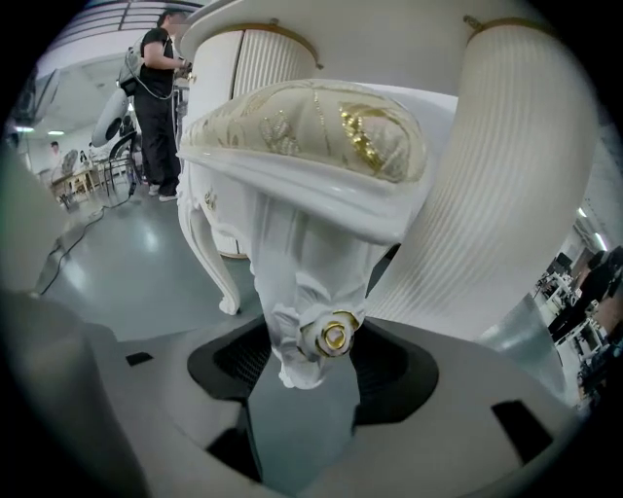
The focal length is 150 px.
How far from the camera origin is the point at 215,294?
0.417 metres

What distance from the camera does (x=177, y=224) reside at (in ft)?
1.988

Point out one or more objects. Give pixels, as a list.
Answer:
- small gold rosette [334, 337]

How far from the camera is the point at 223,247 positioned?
1.621 ft

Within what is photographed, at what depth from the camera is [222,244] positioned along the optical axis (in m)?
0.489
